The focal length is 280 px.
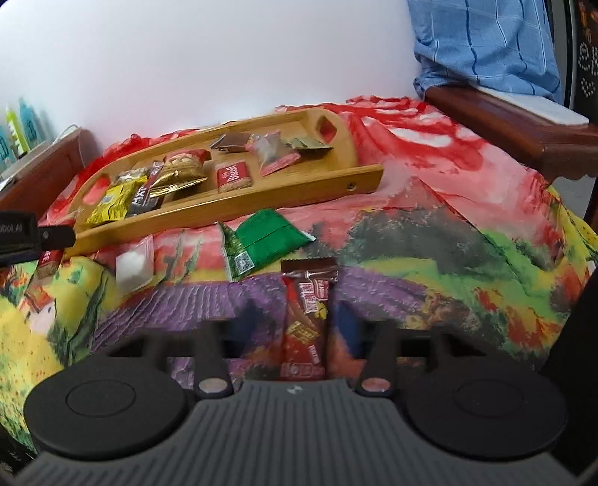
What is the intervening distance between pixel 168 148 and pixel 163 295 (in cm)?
32.5

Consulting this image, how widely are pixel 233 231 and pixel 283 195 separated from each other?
0.172 ft

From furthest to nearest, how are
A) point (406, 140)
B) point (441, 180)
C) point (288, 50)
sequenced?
point (288, 50)
point (406, 140)
point (441, 180)

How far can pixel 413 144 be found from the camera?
330 mm

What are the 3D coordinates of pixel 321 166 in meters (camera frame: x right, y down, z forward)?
(0.027, -0.075, 0.288)

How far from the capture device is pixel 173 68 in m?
0.565

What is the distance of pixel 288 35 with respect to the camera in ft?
1.776

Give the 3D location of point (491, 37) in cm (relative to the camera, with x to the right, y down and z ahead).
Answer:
(49.0, -50.3, 42.6)

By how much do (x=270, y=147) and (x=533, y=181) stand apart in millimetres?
325

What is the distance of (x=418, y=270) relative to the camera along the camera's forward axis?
18.3cm

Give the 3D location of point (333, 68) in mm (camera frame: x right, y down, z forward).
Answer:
(95, -420, 599)

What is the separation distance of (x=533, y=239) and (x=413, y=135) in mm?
238

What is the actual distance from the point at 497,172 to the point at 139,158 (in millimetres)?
550

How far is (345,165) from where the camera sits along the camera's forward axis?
254mm

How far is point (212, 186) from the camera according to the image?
29.0 centimetres

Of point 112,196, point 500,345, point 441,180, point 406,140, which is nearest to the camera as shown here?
point 500,345

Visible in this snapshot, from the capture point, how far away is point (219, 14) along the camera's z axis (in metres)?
0.490

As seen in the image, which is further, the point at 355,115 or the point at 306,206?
the point at 355,115

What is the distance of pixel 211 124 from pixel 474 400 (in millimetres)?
754

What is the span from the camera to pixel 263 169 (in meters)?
0.290

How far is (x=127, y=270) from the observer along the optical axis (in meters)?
0.203

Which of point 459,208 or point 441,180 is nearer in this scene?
point 459,208

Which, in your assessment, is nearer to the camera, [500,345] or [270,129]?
[500,345]
